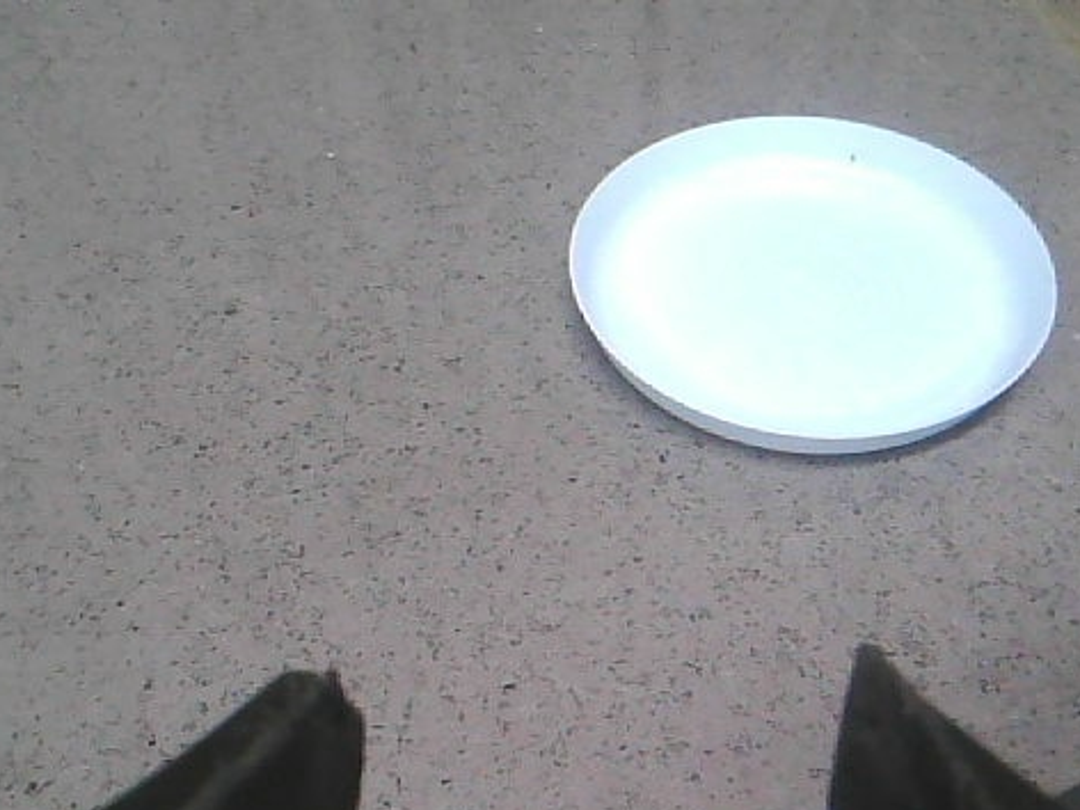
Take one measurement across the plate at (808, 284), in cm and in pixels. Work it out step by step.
Actual size ≈ 18.1 cm
Edge pixels: (573, 284), (1055, 284)
Size in the image = 1055 - 573 = 482 px
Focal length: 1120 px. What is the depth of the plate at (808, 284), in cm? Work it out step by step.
Distance = focal length · actual size / size in the image = 1120 · 18.1 / 482 = 42.1 cm
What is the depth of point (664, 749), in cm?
32.6
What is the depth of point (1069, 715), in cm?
33.4
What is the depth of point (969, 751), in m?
0.096
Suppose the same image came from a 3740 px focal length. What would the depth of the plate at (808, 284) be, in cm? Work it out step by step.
Distance = focal length · actual size / size in the image = 3740 · 18.1 / 482 = 140.4 cm
